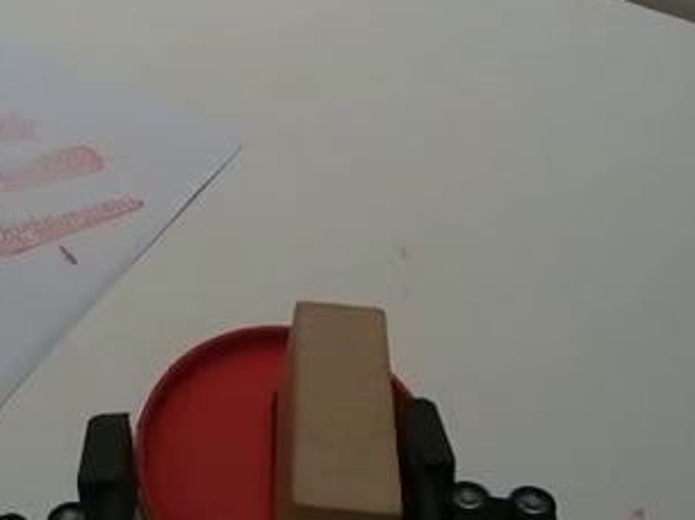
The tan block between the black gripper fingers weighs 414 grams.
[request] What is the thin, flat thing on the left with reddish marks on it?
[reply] A sheet of paper
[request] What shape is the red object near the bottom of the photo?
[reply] The red object is round.
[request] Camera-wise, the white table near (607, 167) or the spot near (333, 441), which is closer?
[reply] Pretty sure it's the spot near (333, 441).
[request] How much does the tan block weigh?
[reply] The tan block weighs 414 grams.
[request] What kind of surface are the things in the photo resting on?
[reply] They are resting on a plain white tabletop.
